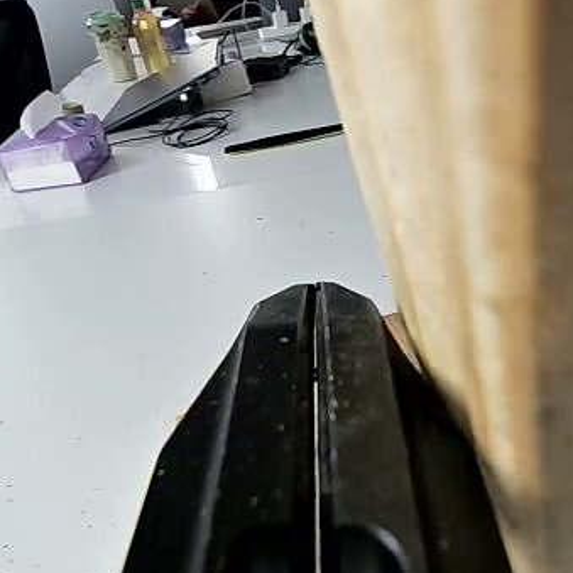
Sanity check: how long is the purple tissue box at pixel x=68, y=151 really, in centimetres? approx. 13.5 cm
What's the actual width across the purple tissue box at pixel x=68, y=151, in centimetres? approx. 8.0 cm
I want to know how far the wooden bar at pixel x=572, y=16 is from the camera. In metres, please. approx. 0.043 m
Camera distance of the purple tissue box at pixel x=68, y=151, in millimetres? approx. 648 mm
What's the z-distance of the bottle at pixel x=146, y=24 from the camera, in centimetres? approx. 111.3 cm
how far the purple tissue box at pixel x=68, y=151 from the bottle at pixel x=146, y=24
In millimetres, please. approx. 601 mm
